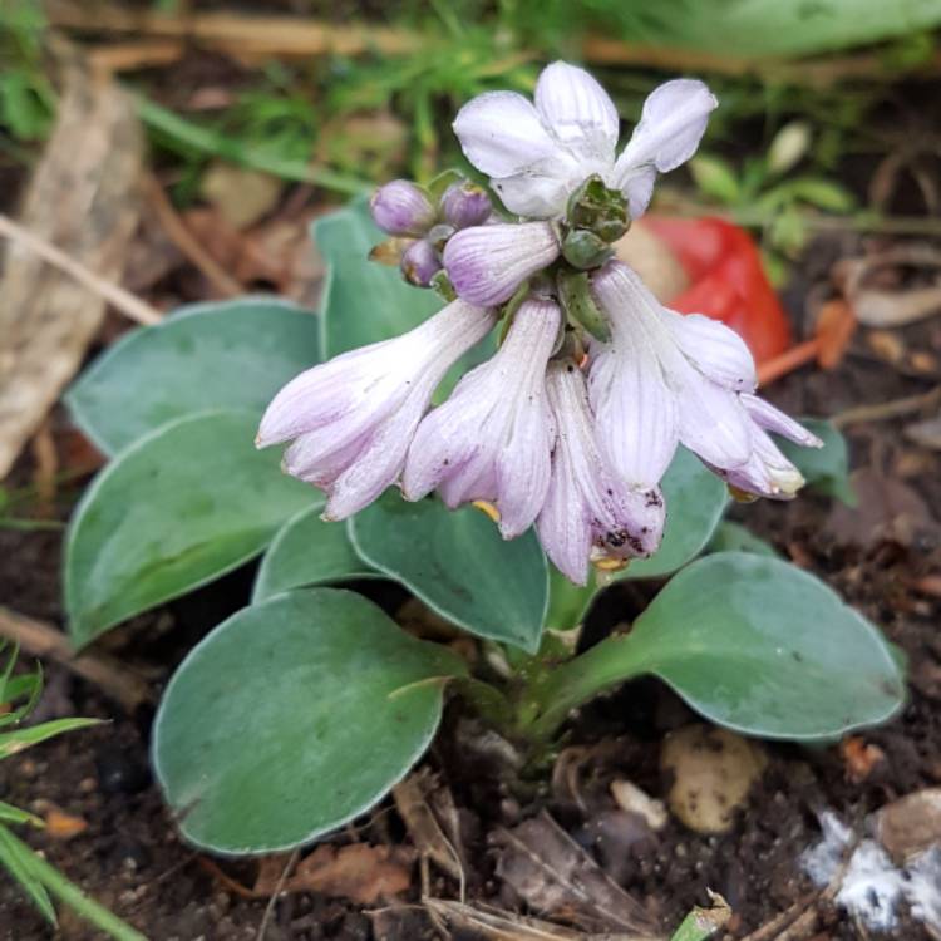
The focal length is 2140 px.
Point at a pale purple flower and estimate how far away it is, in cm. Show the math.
Location: (577, 139)
Edge pixels: (464, 149), (705, 124)
Apparent span = √((705 - 464)² + (149 - 124)²) = 242 px
Real span ≈ 4.3 cm
Distance from the camera = focal length · real span / apparent span = 2140 · 4.3 / 242 = 38.0 cm
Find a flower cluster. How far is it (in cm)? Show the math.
Location: (556, 341)
Edge pixels: (503, 533), (612, 104)
Apparent span = √((612 - 503)² + (533 - 104)²) = 443 px
Real span ≈ 8.0 cm
Distance from the camera = focal length · real span / apparent span = 2140 · 8.0 / 443 = 38.6 cm
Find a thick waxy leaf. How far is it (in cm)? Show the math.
Location: (294, 719)
Edge pixels: (168, 799), (422, 641)
Apparent span = √((422 - 168)² + (799 - 641)²) = 299 px
Real span ≈ 6.3 cm
Distance from the camera = focal length · real span / apparent span = 2140 · 6.3 / 299 = 45.1 cm
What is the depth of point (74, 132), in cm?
63.7
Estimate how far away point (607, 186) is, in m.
0.38
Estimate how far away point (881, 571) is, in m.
0.54
